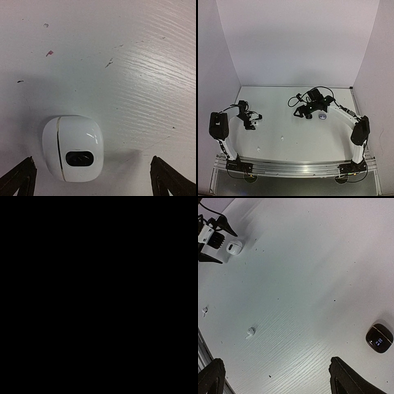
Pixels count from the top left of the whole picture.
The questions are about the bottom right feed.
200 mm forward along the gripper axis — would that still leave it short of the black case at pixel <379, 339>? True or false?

False.

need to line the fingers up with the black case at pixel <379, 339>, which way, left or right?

right

